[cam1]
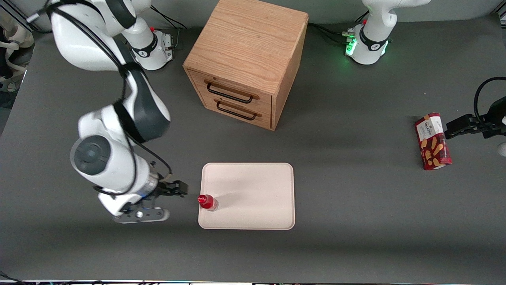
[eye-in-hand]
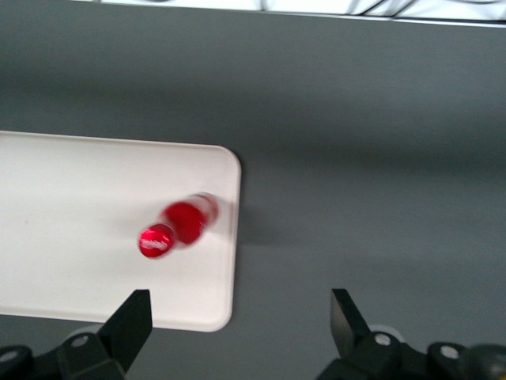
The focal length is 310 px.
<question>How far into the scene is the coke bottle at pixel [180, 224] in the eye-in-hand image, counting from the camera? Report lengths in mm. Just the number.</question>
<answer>290</answer>
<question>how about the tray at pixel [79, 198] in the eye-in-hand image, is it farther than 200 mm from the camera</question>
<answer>yep</answer>
